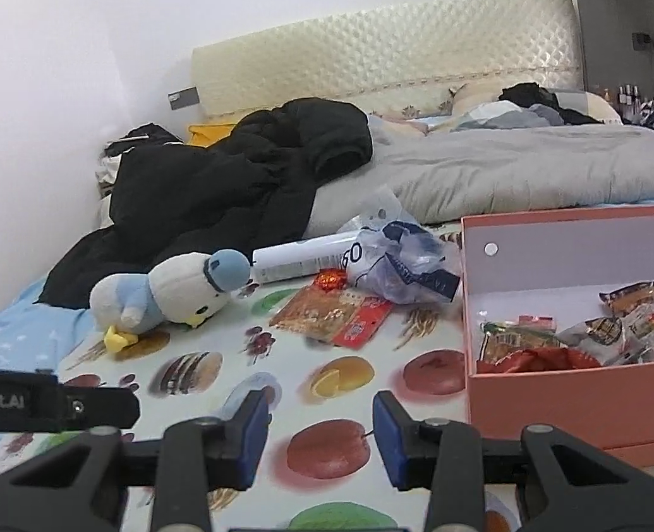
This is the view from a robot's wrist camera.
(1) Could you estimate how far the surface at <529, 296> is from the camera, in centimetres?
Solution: 60.0
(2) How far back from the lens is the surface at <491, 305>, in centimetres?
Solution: 60.5
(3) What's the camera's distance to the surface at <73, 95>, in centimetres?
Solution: 180.4
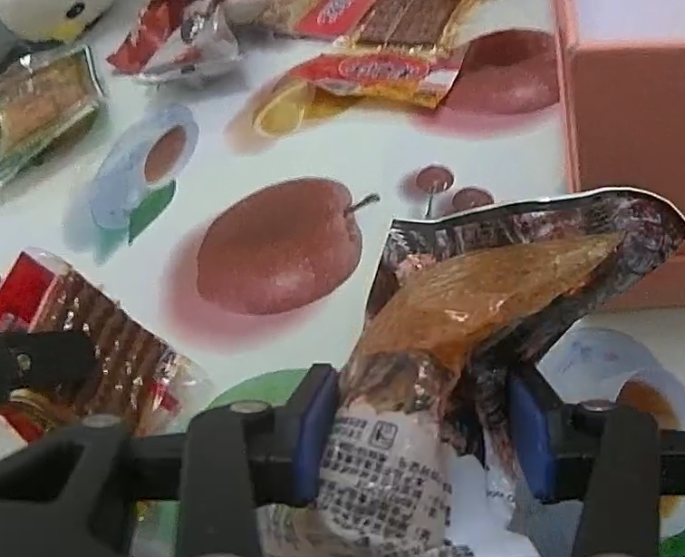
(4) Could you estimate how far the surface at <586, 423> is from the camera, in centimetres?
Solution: 9.6
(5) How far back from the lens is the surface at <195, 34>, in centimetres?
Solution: 40.1
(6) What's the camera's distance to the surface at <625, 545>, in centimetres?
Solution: 6.1
